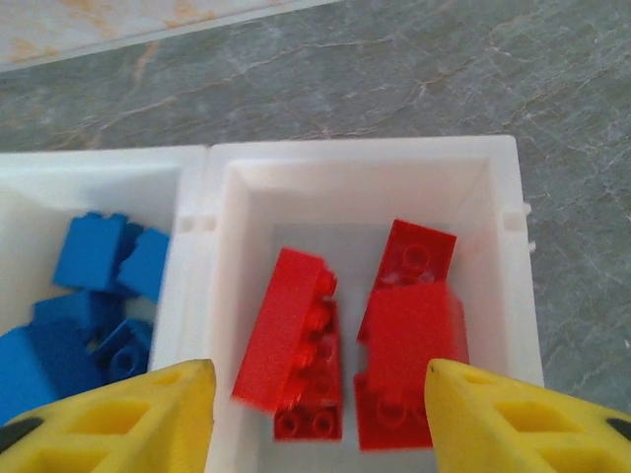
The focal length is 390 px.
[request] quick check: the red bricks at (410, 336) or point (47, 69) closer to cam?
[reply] the red bricks at (410, 336)
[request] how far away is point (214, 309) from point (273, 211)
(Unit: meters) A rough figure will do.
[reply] about 0.07 m
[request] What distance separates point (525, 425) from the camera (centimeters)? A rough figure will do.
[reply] about 7 cm
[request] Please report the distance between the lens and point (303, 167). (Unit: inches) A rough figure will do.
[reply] about 6 in
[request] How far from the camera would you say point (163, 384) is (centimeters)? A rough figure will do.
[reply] about 8 cm
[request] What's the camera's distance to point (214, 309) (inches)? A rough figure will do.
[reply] about 5 in
